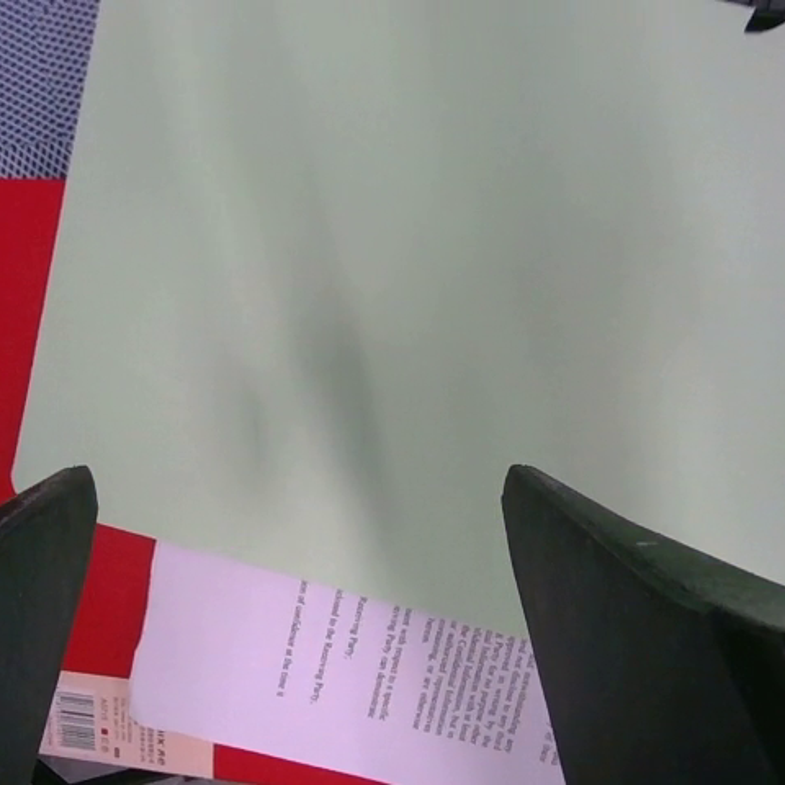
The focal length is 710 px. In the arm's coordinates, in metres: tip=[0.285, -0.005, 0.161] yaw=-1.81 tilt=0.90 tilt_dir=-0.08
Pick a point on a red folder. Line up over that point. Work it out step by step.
Red folder: at (18, 205)
Going straight down, the gripper lands at: (356, 447)
Error right in the image ≈ -0.118 m
Error up in the image ≈ 0.087 m
Image right, in the arm's axes = (cos(yaw), sin(yaw)) = (cos(-1.81), sin(-1.81)) = (-0.237, -0.972)
Image up, in the arm's axes = (-sin(yaw), cos(yaw)) = (0.972, -0.237)
Move = error right * image right + error up * image up = -0.118 * (-0.237, -0.972) + 0.087 * (0.972, -0.237) = (0.113, 0.094) m
Goal = tip + move = (0.285, -0.005) + (0.113, 0.094) = (0.398, 0.089) m
Length of the move = sqrt(0.113^2 + 0.094^2) = 0.147 m
Already lined up (within 0.02 m)? 0.147 >= 0.02, so no
